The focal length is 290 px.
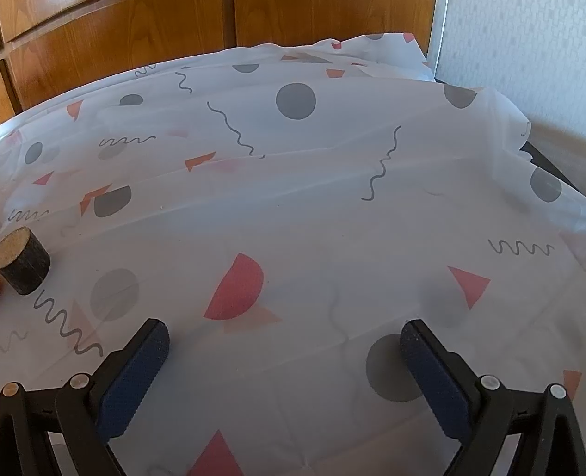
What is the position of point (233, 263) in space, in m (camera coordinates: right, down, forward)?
(-0.029, 0.012, 0.136)

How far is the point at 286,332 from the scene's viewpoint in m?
0.113

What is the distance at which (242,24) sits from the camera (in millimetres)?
333

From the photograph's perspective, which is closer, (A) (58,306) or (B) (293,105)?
(A) (58,306)

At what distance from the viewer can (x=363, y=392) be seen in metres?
0.096

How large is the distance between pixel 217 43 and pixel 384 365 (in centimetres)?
44.6

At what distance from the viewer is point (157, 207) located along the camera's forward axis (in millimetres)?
162

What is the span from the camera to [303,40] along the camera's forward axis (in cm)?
37.8

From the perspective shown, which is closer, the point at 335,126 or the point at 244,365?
the point at 244,365

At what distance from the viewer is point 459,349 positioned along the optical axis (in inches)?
4.17

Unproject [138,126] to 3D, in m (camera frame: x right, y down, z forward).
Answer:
(-0.150, -0.109, 0.234)

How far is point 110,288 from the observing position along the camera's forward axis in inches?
4.83

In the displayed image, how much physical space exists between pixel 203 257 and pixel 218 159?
90 millimetres

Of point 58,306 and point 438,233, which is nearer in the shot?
point 58,306

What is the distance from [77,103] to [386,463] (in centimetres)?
39.0

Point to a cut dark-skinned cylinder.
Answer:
(22, 267)

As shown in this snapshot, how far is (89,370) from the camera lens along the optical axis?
0.302 ft

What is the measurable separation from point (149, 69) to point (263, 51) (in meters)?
0.171
